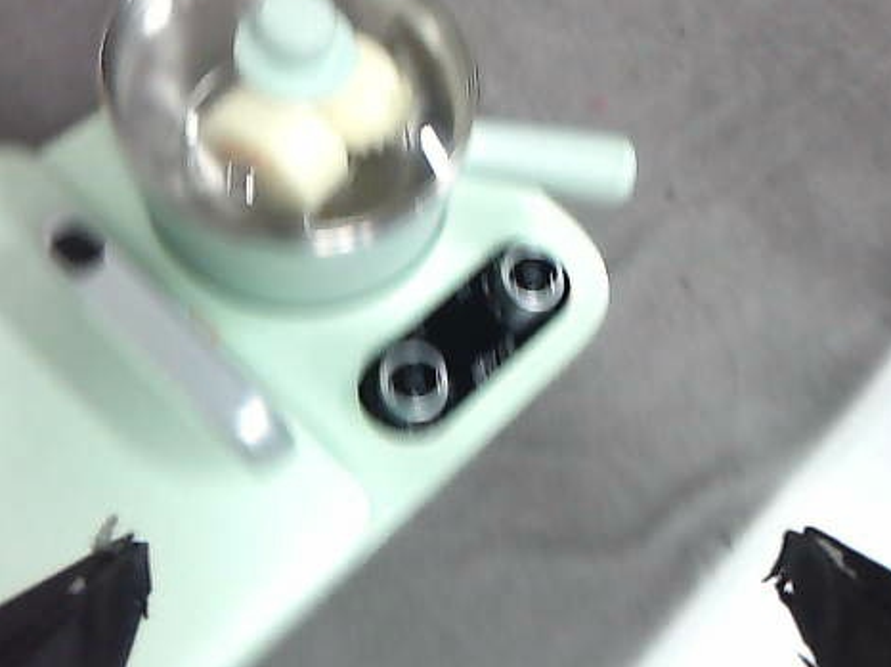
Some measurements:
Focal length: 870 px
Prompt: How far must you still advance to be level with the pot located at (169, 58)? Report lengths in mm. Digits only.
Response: 301

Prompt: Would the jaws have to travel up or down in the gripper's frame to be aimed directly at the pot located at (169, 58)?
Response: up

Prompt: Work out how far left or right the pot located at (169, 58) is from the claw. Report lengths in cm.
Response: left by 13.4

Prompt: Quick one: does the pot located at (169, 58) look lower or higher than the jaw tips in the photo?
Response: higher

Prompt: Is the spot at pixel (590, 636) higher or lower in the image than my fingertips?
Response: lower

